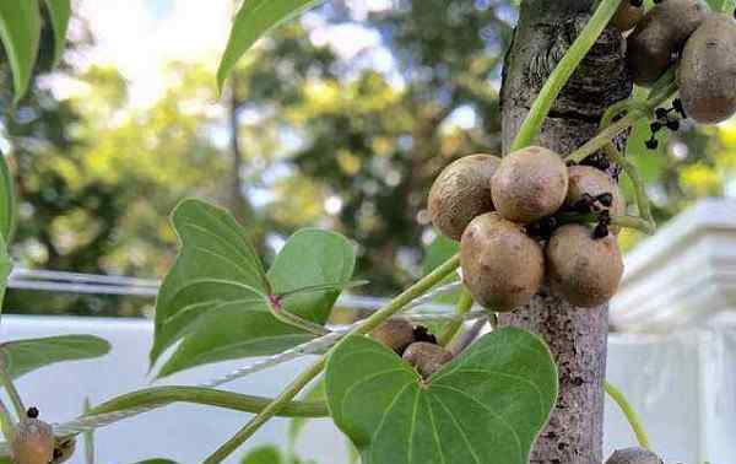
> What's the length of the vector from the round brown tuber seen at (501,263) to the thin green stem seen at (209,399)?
12.2 cm
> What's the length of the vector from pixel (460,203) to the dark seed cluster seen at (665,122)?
7.0 cm
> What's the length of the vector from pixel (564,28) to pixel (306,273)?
15.5 cm
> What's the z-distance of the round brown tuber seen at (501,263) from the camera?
36.7 cm
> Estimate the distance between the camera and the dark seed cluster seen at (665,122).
41.9 cm
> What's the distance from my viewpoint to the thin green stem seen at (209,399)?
44.8 cm
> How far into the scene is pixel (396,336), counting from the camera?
45.3 cm
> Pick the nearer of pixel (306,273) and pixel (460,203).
pixel (460,203)
